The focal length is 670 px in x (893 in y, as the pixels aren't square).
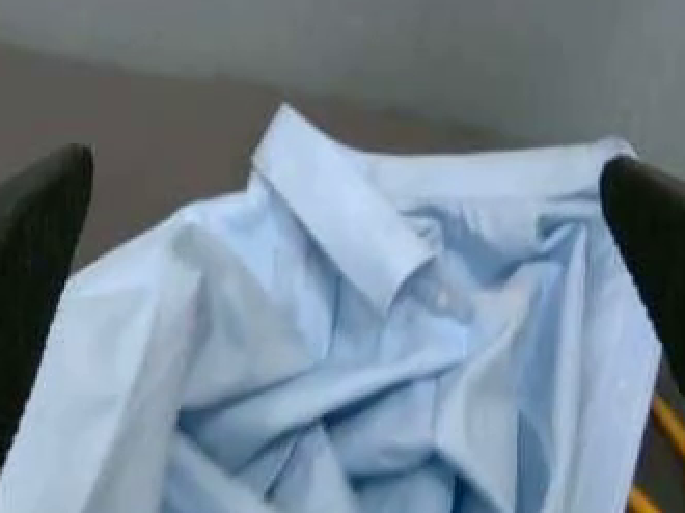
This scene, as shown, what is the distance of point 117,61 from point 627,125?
557 mm

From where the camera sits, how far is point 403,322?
1.387ft

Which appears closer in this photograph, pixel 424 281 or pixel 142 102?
pixel 424 281

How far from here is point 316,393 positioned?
0.37 m

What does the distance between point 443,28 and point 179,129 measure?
0.967 ft

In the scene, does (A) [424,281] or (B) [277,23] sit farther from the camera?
(B) [277,23]

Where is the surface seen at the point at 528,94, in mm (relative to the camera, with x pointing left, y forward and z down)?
(-208, 763, -137)

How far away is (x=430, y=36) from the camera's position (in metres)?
0.69

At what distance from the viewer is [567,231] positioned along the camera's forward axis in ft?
1.60

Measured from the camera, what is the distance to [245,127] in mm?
589

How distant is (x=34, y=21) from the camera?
579 millimetres

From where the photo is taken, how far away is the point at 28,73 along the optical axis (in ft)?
1.75

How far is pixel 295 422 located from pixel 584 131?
0.56 meters

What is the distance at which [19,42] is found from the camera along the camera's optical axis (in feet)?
1.92

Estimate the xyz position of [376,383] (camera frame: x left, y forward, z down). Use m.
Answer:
(-0.019, 0.386, 0.053)

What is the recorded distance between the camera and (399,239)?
0.43 metres

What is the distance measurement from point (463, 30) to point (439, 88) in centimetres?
5.6

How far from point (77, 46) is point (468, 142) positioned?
409 millimetres

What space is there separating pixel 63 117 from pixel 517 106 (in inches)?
19.42

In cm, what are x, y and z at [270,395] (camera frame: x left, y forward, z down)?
(3.9, 36.9, 5.6)
